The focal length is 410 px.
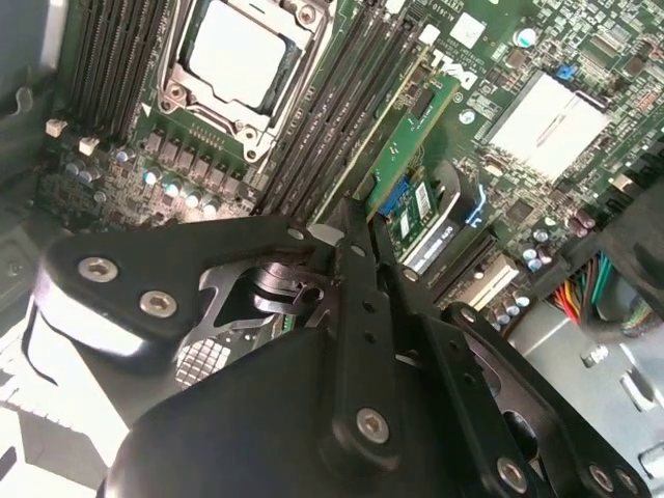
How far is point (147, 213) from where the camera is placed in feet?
0.904

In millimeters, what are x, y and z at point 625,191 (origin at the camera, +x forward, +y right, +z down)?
(222, 161, -30)

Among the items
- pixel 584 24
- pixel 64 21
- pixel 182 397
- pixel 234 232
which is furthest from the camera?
pixel 64 21

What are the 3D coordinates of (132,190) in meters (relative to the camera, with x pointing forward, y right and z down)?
(0.268, -0.130, -0.036)

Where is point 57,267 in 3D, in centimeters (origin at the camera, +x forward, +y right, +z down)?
(7.1, -4.7, 0.4)

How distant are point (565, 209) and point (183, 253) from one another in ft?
0.753

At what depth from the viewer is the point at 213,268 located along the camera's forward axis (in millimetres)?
92

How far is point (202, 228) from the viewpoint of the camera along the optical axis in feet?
0.327

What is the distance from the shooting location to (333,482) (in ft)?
0.199

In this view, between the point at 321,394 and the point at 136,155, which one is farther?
the point at 136,155

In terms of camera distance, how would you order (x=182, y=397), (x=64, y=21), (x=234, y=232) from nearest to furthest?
(x=182, y=397) < (x=234, y=232) < (x=64, y=21)

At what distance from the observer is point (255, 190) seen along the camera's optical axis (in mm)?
258

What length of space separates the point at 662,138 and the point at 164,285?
0.839ft

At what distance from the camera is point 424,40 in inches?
7.52

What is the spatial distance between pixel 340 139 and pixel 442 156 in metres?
0.059

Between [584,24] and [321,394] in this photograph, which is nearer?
[321,394]

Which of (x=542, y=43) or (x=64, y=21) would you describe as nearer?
(x=542, y=43)

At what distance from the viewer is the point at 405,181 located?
0.777ft

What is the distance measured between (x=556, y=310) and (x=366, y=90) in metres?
0.178

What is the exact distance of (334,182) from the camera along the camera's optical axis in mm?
246

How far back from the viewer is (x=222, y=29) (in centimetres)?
20.7

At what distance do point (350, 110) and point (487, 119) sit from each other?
74mm
